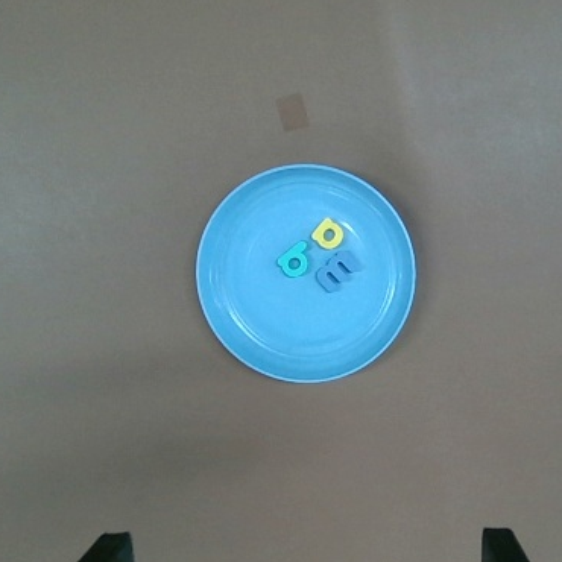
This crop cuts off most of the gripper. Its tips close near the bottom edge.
Input: Which way and how far, horizontally and vertically, to line the fingers up with the blue plate at pixel (x=252, y=330)?
Output: Needs 0.080 m left and 0.017 m up to point at the blue plate at pixel (x=252, y=330).
Input: What advance is still needed to bring the fingertips level with the blue plate at pixel (x=252, y=330)?
Output: I'd say 0.395 m.
